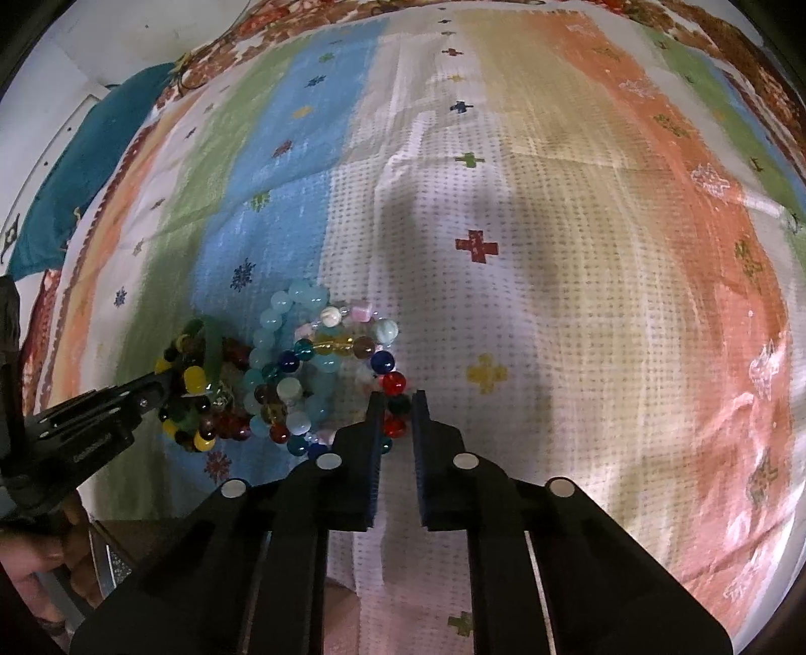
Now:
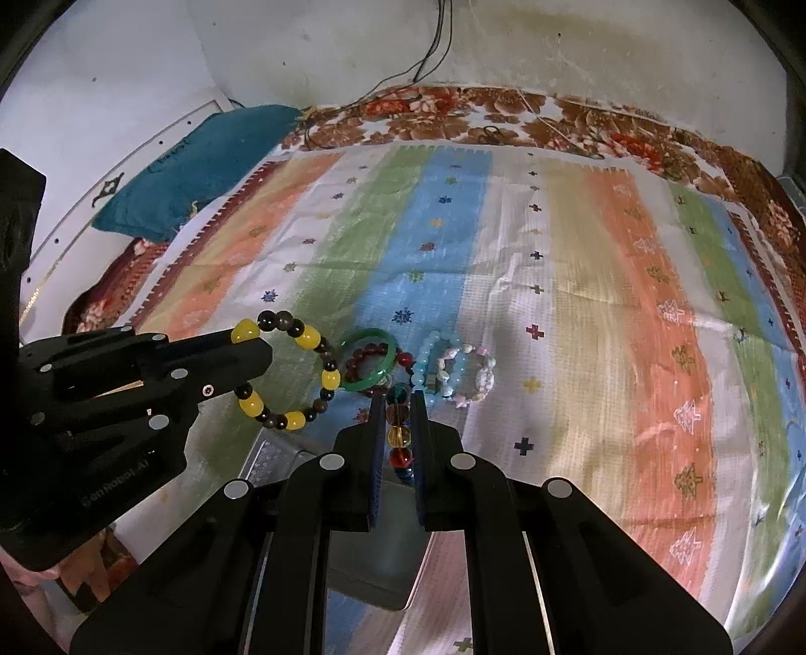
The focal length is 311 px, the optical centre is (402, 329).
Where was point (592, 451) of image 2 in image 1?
[624, 487]
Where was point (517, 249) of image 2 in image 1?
[426, 106]
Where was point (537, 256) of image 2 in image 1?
[462, 107]
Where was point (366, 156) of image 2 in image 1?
[232, 75]
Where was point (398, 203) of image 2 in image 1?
[255, 109]
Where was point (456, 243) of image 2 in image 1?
[324, 128]
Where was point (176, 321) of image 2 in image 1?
[67, 359]
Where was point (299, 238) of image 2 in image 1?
[150, 204]
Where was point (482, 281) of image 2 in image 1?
[362, 171]
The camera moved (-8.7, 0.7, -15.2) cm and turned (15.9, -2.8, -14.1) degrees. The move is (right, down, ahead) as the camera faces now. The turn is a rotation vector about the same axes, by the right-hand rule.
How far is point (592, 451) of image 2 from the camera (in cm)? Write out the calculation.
Match in image 1: (624, 487)
Lens distortion: too large to triangulate
Estimated depth ≈ 21.5 cm
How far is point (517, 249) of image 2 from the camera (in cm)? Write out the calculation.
Match in image 1: (426, 106)
Lens distortion: too large to triangulate
Estimated depth ≈ 36.4 cm
